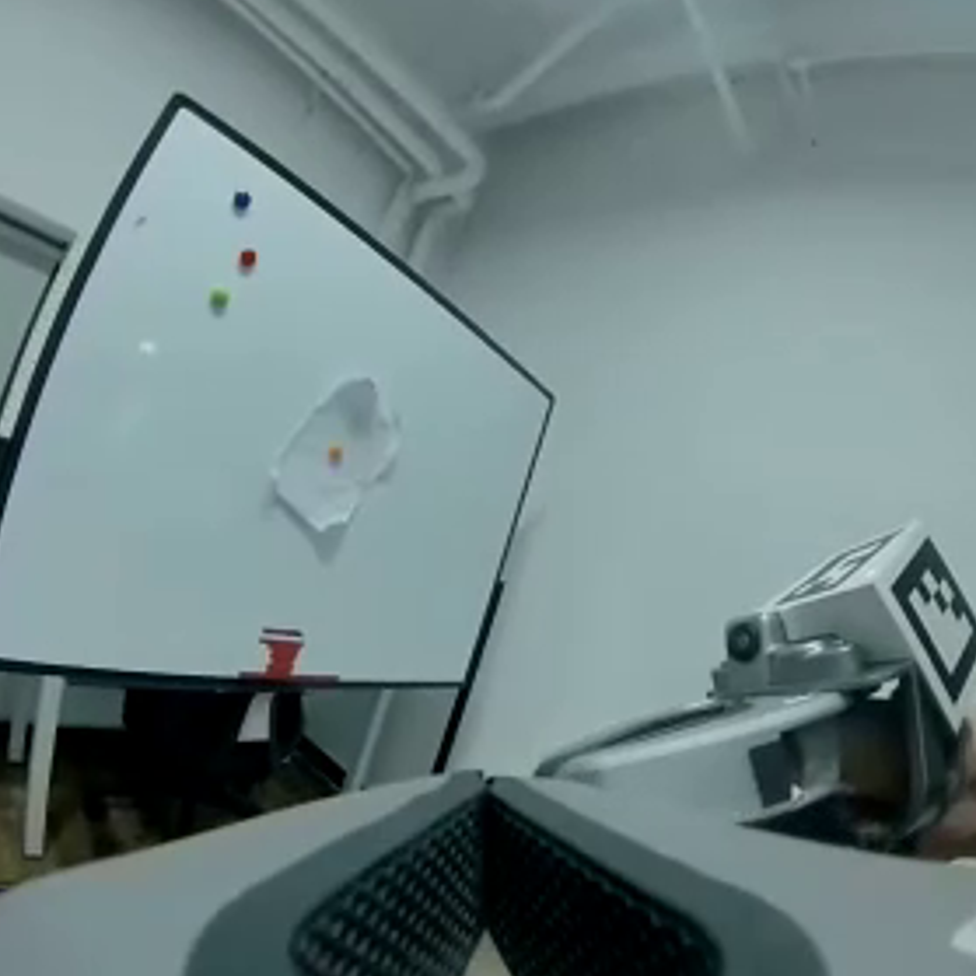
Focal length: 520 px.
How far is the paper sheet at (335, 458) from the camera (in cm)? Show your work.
Actual size ≈ 28.9 cm
Opposite edges: (293, 512), (383, 400)
Size in pixels = sqrt((383 - 293)^2 + (512 - 400)^2) = 144 px
Depth = focal length * actual size / size in pixels = 520 * 28.9 / 144 = 104.4 cm
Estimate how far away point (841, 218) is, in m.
1.528
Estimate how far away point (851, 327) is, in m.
1.464
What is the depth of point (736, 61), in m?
1.550
